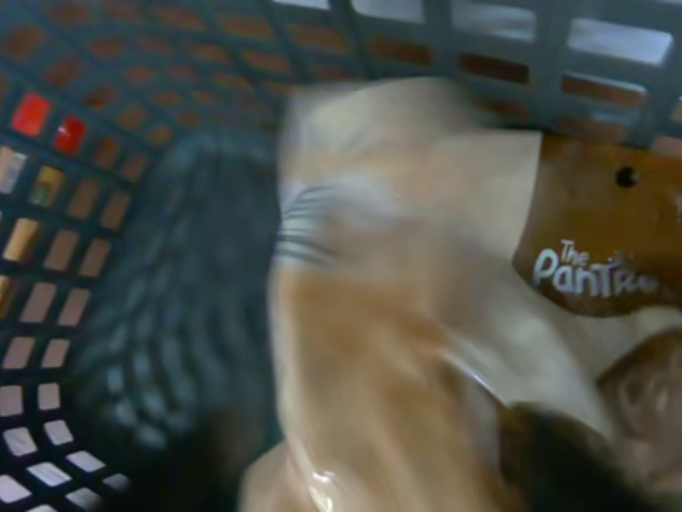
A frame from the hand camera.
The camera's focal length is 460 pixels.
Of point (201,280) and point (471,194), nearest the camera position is point (471,194).
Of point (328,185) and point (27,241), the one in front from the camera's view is point (328,185).
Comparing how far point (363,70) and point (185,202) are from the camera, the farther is point (185,202).
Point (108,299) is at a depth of 0.323 m.
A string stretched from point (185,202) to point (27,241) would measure 0.093 m.
